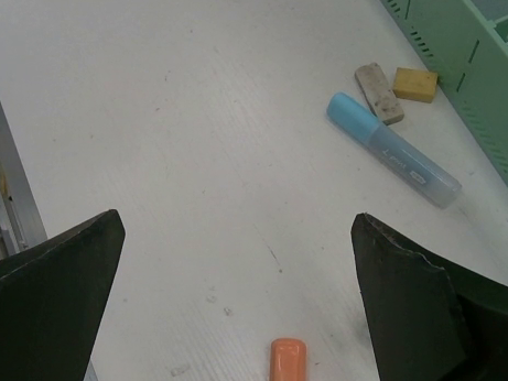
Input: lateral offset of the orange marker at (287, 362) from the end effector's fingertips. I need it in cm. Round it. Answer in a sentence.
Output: The left/right displacement of the orange marker at (287, 362) relative to the tool tip is 3 centimeters to the right.
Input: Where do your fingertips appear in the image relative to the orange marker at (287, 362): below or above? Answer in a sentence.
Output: In the image, the fingertips are above the orange marker at (287, 362).
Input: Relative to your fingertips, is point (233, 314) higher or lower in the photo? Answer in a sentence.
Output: Point (233, 314) is lower in the photo.
